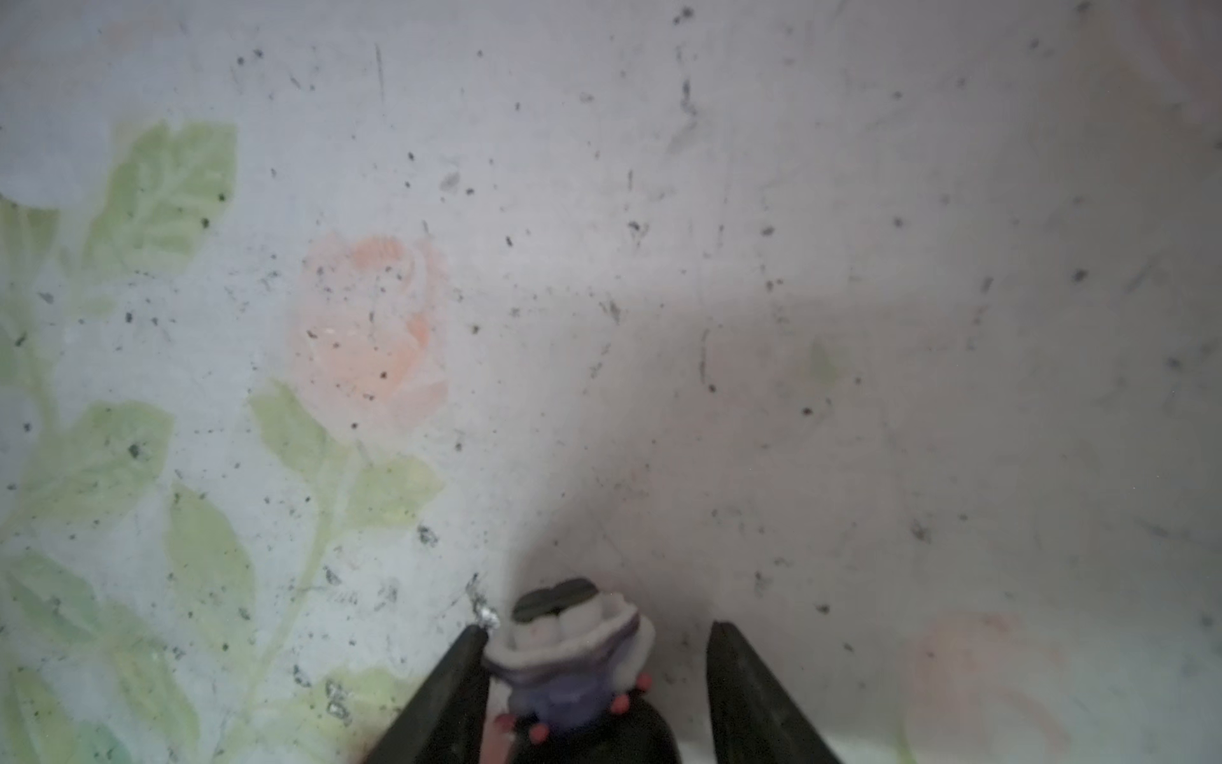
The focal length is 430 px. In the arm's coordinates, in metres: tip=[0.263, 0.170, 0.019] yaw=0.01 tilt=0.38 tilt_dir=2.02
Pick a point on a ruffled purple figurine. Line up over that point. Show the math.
Ruffled purple figurine: pixel (568, 654)
Spot straight below the gripper: (594, 649)
Offset right in the picture ≈ -0.002 m
Offset up in the picture ≈ 0.008 m
Picture right, in the arm's axes = (cos(yaw), sin(yaw)) = (cos(0.01), sin(0.01)) = (1.000, 0.010)
Picture up, in the arm's axes = (-sin(yaw), cos(yaw)) = (-0.010, 1.000)
Move = offset right × picture right + offset up × picture up = -0.002 × (1.000, 0.010) + 0.008 × (-0.010, 1.000) = (-0.002, 0.008) m
Target = tip + move = (0.263, 0.170) + (-0.002, 0.008) = (0.261, 0.178) m
Distance to move = √((-0.002)² + 0.008²) = 0.008 m
Lined up to begin with (within 0.02 m)? 0.008 < 0.02, so yes
